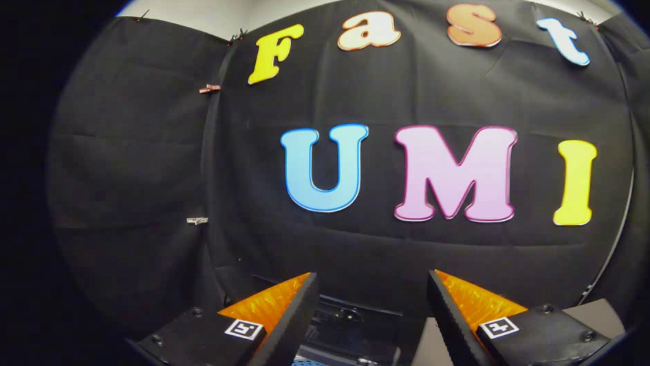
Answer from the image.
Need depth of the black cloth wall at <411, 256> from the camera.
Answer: Depth: 0.602 m.
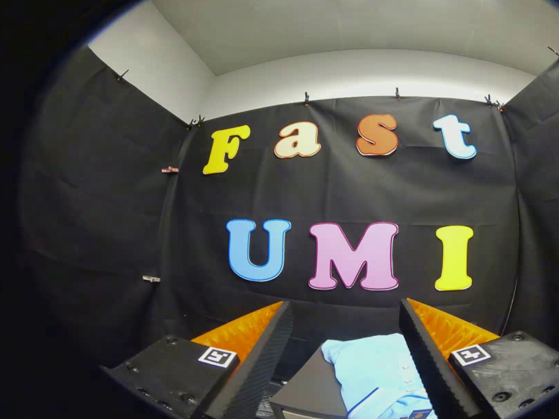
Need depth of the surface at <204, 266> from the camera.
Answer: Depth: 1.070 m.
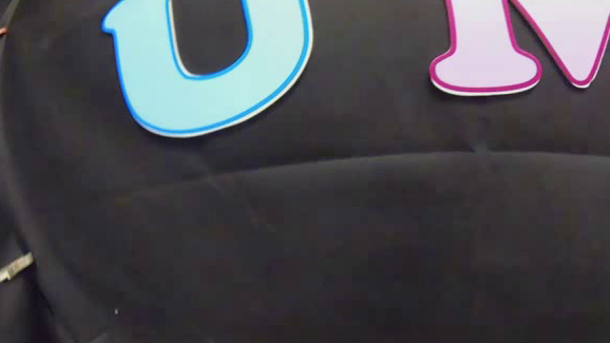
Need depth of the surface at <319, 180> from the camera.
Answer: Depth: 0.396 m.
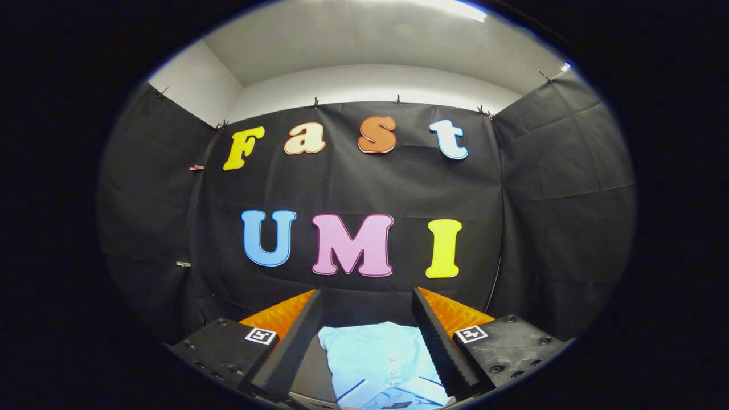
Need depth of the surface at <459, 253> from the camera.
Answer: Depth: 0.760 m.
